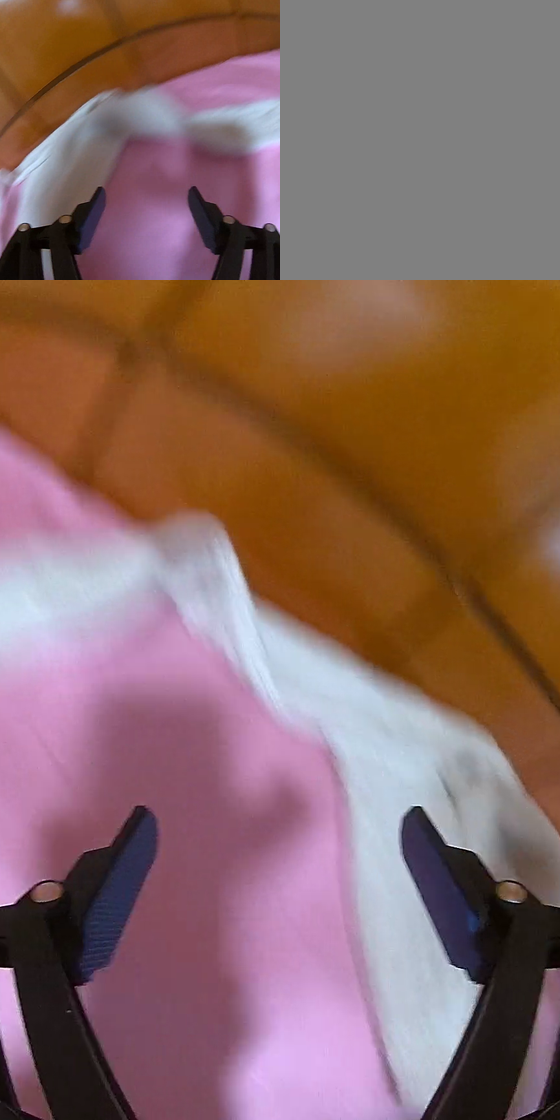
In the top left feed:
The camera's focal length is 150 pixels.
Depth order question: does the sweater at column 71, row 159 come after the sleeve at column 258, row 126 going away from the camera?
(A) No (B) Yes
=> (B) Yes
Depth reading at pixel column 80, row 88?
(A) 93 mm (B) 153 mm (C) 417 mm (D) 253 mm
=> (C) 417 mm
Say the depth of pixel column 58, row 106.
(A) 433 mm (B) 261 mm
=> (A) 433 mm
At what distance from the camera does pixel column 40, row 70 appear?
(A) 908 mm (B) 212 mm (C) 559 mm (D) 345 mm
=> (D) 345 mm
Give the depth of pixel column 184, row 171 relative to the camera.
(A) 190 mm (B) 131 mm
=> (A) 190 mm
depth check: pixel column 111, row 85 beyond pixel column 179, row 181?
(A) No (B) Yes
=> (B) Yes
Distance of pixel column 160, row 270 from the lens?
(A) 117 mm (B) 233 mm (C) 59 mm
=> (A) 117 mm
